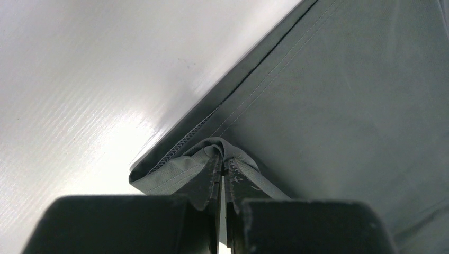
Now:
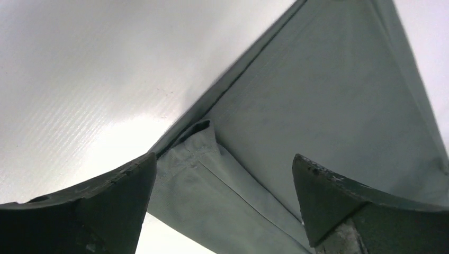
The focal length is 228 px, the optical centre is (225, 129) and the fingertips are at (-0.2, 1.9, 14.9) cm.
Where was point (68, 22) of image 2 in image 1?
out of view
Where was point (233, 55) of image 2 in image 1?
[264, 27]
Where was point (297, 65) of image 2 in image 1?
[335, 42]
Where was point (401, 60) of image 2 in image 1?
out of view
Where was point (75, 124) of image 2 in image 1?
[84, 96]
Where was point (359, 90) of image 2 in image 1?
[401, 73]
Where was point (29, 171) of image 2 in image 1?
[32, 149]
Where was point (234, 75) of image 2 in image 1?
[264, 51]
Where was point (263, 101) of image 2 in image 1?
[294, 82]
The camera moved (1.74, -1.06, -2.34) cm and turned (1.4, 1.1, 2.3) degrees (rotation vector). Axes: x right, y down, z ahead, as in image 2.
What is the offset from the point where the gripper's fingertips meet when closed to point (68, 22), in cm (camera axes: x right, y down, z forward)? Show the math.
Same point in image 1: out of view, so can't triangulate
Depth by eye ≈ 15.8 cm
Right of the camera ≈ -11.1 cm
Down from the camera ≈ -7.5 cm
Offset = (right, down, depth) - fingertips = (-11.1, -7.5, 15.8) - (-0.2, 1.9, 14.9) = (-10.9, -9.4, 0.9) cm
If I closed now, would that point be between the fingertips? no
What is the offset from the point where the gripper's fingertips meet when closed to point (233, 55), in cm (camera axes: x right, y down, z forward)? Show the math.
Same point in image 1: (264, 27)
Lens distortion: small
With the camera's turn undone = (264, 27) rotated by (-1.4, -1.1, -2.3) degrees = (255, 33)
Shift in x = 255 - 233 = 22 px
Pixels from centre = 255 - 225 = 30 px
Depth = (focal length · move right - pixels from centre · move ahead) / shift = (228 · 1.74 - 30 · (-2.34)) / 22 = (396.72 - (-70.2)) / 22 = 466.92 / 22 = 21.2 cm
Right of the camera = (x - centre x) · depth / focal length = (233 - 225) · 21.2 / 228 = 0.7 cm
Down from the camera = (y - centre y) · depth / focal length = (55 - 129) · 21.2 / 228 = -6.9 cm
Offset = (right, down, depth) - fingertips = (0.7, -6.9, 21.2) - (-0.2, 1.9, 14.9) = (0.9, -8.8, 6.3) cm
If I closed now, would that point be between the fingertips? no
